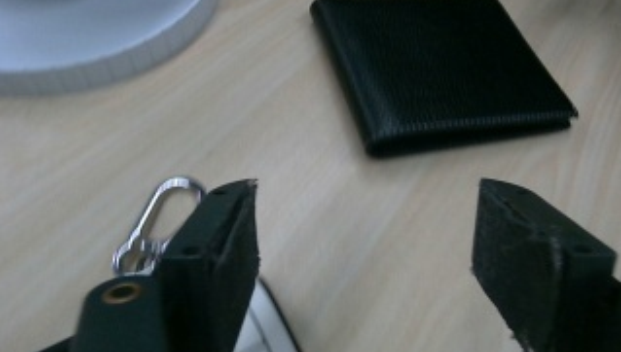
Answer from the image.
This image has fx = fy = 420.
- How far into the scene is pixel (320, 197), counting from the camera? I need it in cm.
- 17.9 centimetres, roughly.
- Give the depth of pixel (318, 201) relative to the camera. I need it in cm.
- That's 17.9 centimetres.
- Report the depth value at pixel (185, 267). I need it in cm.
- 7.1 centimetres from the camera.
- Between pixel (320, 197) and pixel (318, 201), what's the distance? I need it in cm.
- Roughly 0.2 centimetres.
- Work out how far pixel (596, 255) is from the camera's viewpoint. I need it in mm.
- Roughly 65 millimetres.
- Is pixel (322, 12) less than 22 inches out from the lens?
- yes
